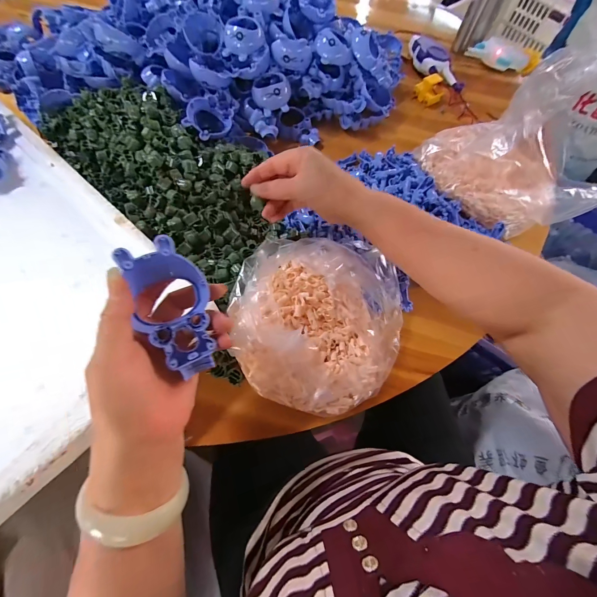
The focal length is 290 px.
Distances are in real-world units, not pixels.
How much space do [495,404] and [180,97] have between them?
2.474 feet

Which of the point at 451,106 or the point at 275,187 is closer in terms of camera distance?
the point at 275,187

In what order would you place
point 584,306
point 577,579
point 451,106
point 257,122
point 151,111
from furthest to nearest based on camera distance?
point 451,106
point 257,122
point 151,111
point 584,306
point 577,579

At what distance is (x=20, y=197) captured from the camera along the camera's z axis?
0.369m

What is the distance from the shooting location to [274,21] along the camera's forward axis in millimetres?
441

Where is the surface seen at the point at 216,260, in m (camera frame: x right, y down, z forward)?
(-0.104, -0.048, 0.368)

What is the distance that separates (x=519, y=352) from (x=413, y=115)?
49.4 centimetres

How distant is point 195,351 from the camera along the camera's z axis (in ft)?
0.730

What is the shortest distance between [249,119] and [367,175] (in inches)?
8.07

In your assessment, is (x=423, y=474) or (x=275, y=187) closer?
(x=423, y=474)

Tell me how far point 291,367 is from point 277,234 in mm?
182

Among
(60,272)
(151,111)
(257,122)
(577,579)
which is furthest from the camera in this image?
(257,122)

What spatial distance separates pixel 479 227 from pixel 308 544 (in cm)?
43.4

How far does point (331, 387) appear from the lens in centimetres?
31.4

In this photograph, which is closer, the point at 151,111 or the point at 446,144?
the point at 151,111

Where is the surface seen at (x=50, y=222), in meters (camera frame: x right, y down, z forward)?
(-0.297, -0.090, 0.346)

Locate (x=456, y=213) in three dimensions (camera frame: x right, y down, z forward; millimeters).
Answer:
(218, -118, 400)

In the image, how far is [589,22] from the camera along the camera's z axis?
2.557ft

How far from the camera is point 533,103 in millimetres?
371

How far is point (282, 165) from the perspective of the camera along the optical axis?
311 millimetres

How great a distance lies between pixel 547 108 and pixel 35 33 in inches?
32.81

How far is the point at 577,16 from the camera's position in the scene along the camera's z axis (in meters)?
0.832

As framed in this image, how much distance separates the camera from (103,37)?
427 millimetres
